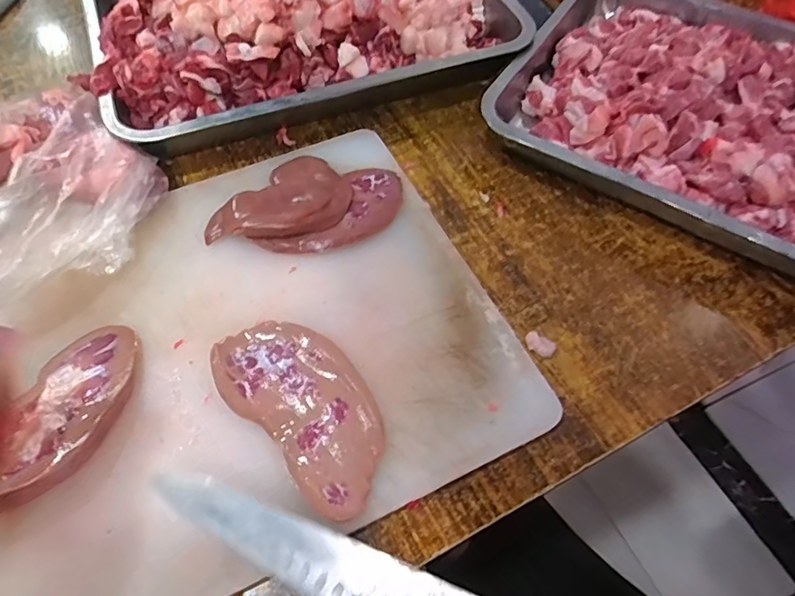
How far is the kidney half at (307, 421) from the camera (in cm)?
32.5
